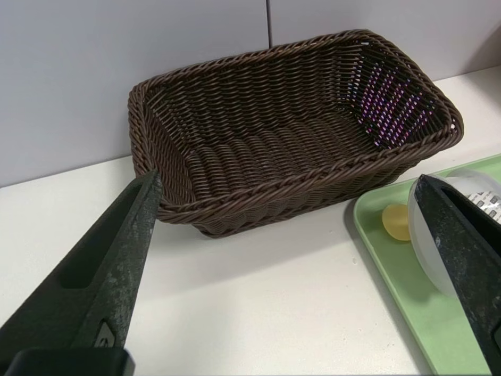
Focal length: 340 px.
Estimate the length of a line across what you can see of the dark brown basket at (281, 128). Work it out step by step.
Actual span ≈ 29.7 cm
Edge pixels: (135, 170), (437, 88)
Span in the image = √((437 - 135)² + (170 - 88)²) = 313 px
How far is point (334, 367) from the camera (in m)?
0.284
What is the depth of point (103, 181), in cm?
43.9
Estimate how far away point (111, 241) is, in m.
0.085
